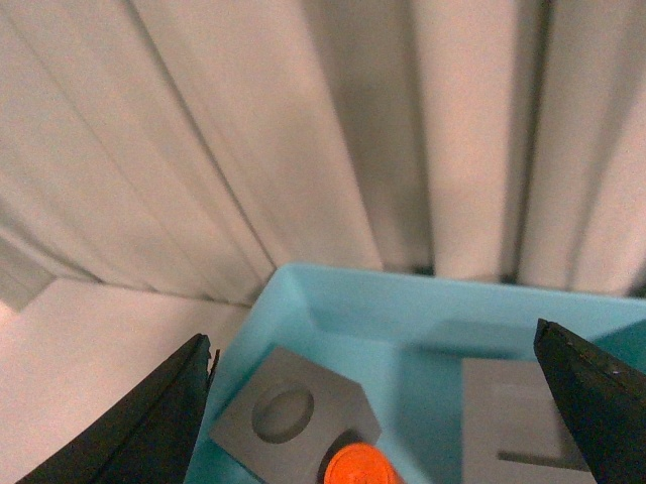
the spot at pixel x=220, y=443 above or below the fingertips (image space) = below
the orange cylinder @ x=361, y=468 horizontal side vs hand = right
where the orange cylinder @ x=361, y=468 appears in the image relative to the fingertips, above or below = below
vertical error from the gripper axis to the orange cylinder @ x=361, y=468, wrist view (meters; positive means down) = +0.18
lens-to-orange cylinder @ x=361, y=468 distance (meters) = 0.26
